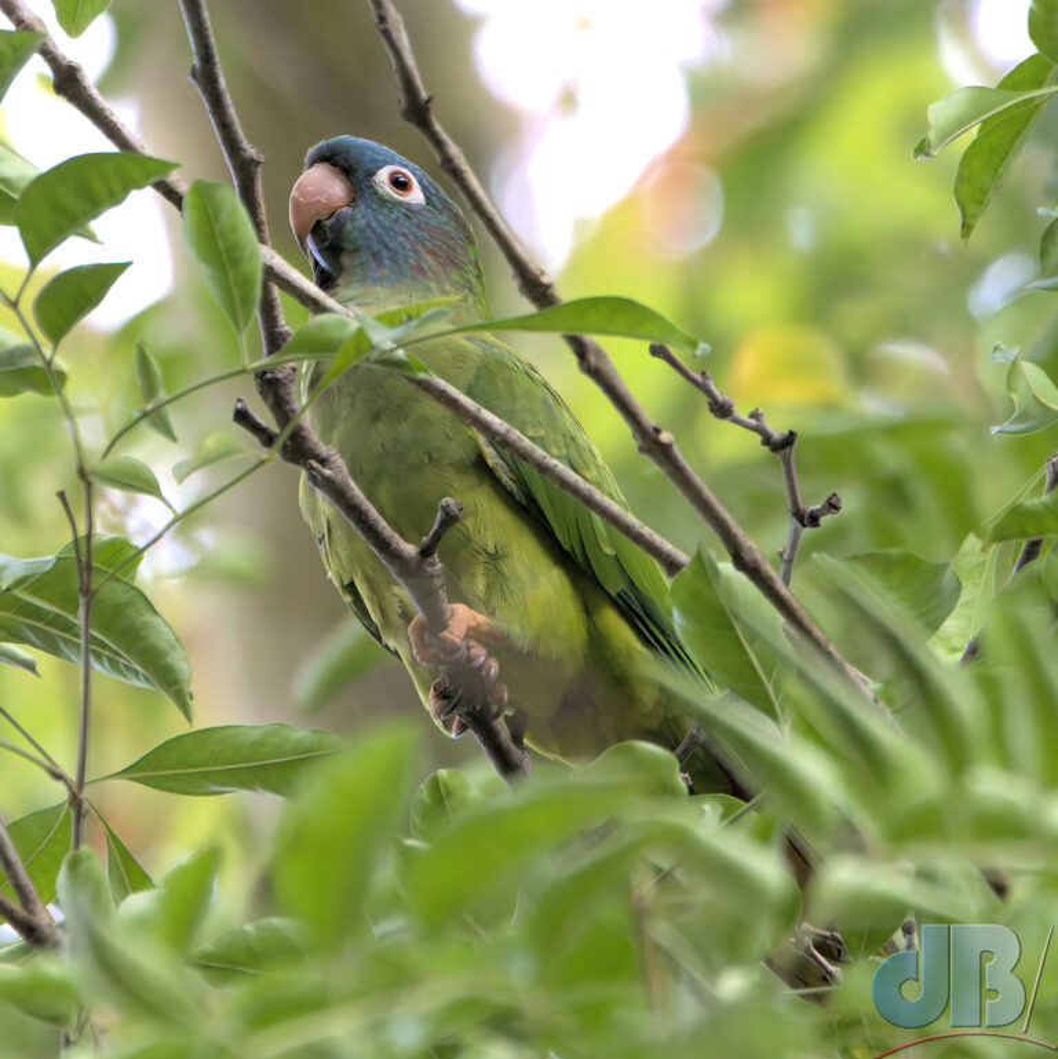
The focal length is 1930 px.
Tell me the distance between the camera and the tree branch @ [772, 445]. Answer in a sentence. Answer: Seen from the camera, the tree branch @ [772, 445] lies at a depth of 55.6 cm.
Teleop here, how wide is the green parrot so I can set the jaws? Answer in a sentence. Answer: To grasp the green parrot, the gripper must open about 11.1 cm.
